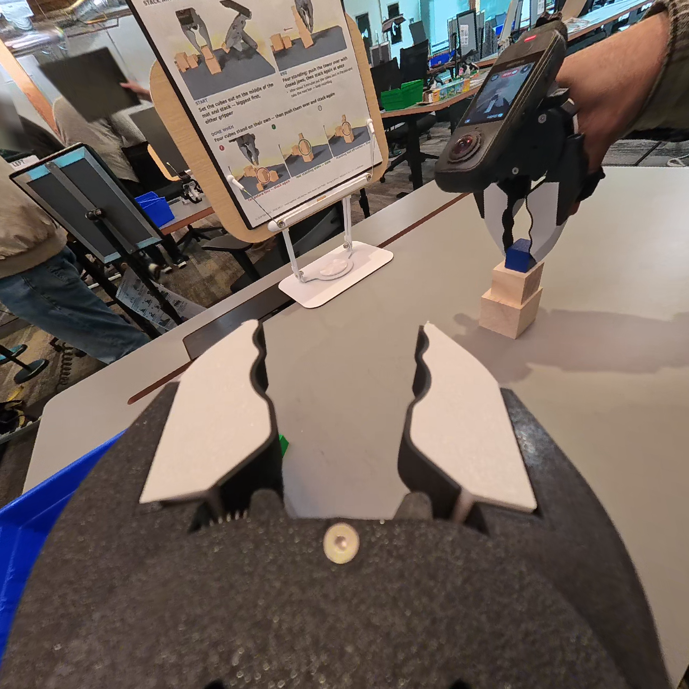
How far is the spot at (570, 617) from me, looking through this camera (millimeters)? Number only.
42
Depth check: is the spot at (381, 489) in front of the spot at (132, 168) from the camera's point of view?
yes
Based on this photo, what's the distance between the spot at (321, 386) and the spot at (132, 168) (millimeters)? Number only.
3163
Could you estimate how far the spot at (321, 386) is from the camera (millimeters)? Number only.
405
